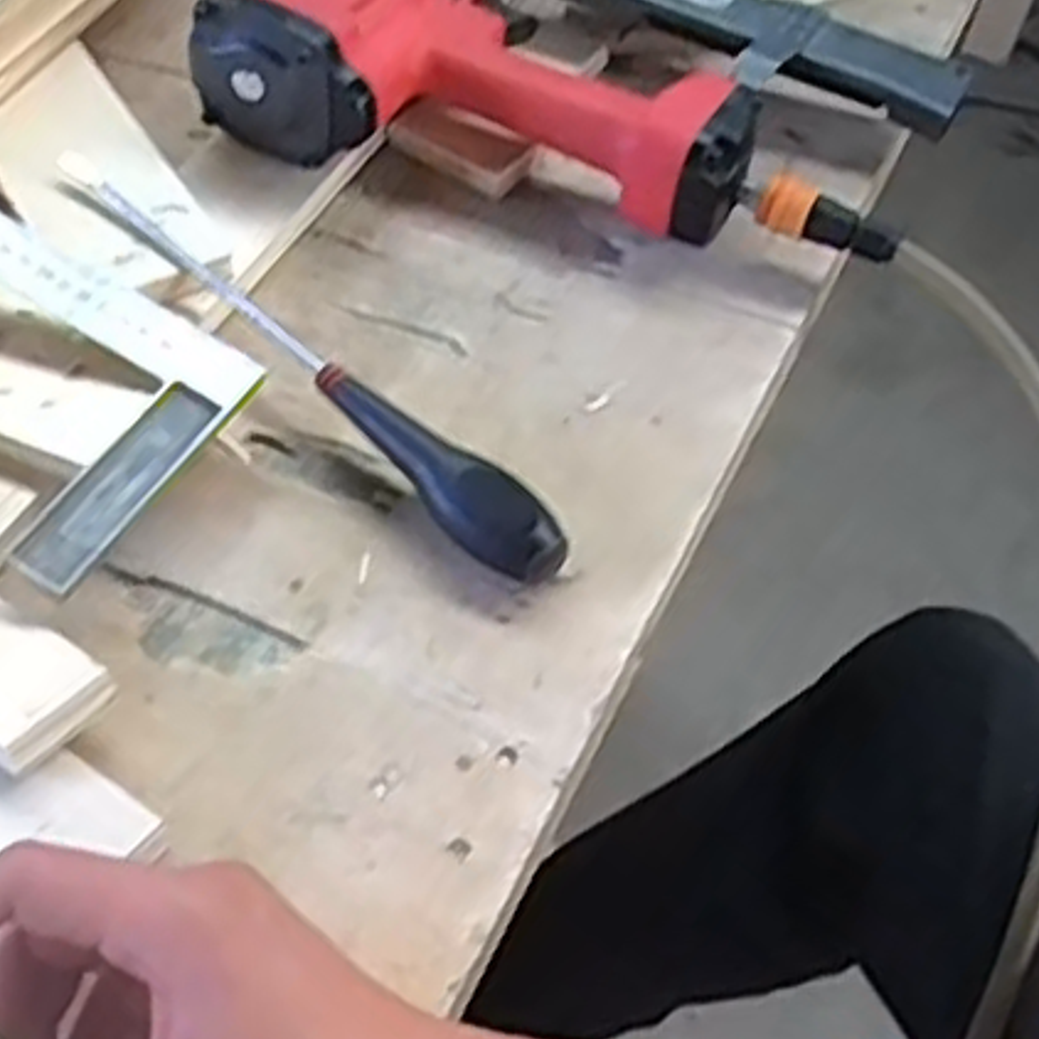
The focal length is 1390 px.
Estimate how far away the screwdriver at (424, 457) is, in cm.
58.9
